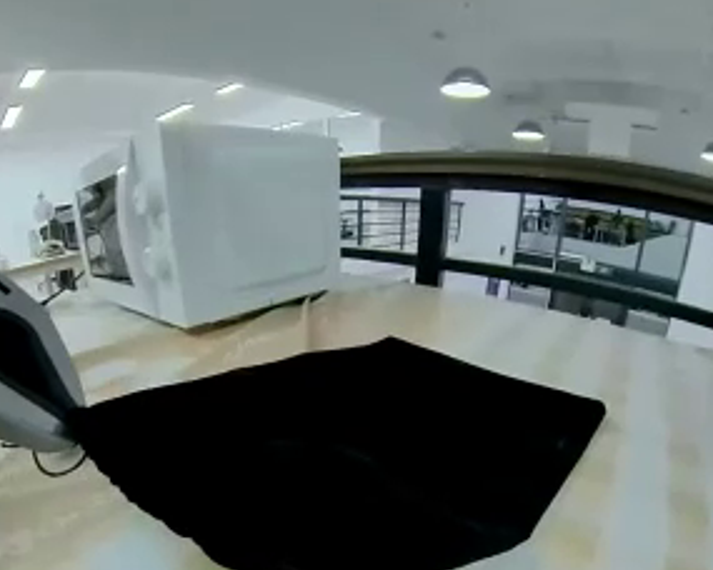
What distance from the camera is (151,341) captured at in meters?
0.434

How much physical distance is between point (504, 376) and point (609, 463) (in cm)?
12.9

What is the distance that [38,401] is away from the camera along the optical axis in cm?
16.1

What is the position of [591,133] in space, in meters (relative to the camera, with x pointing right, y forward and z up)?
(3.227, 4.981, 2.245)

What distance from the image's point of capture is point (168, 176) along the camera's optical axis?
0.397 metres

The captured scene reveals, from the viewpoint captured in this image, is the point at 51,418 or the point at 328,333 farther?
the point at 328,333

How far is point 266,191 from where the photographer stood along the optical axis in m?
0.506

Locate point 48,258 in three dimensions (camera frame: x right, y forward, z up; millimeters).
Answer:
(-1691, 1791, 244)

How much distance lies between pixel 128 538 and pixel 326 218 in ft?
1.700

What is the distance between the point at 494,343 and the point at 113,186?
564 mm

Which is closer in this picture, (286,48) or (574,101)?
(286,48)

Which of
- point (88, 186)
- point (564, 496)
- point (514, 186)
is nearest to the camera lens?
point (564, 496)

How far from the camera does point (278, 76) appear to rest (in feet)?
12.036

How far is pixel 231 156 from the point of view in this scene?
1.495 feet

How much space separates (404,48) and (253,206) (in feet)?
15.007

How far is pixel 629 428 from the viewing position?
0.264 metres

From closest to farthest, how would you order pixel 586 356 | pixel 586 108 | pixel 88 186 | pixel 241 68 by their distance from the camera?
pixel 586 356, pixel 88 186, pixel 241 68, pixel 586 108

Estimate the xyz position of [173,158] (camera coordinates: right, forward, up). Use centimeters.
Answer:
(-19.5, 39.9, 14.7)

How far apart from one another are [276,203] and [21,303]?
36.5cm

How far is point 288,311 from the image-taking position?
0.549 metres

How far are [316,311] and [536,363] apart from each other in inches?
12.04

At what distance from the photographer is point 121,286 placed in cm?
55.9

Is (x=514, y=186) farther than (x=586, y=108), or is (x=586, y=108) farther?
(x=586, y=108)
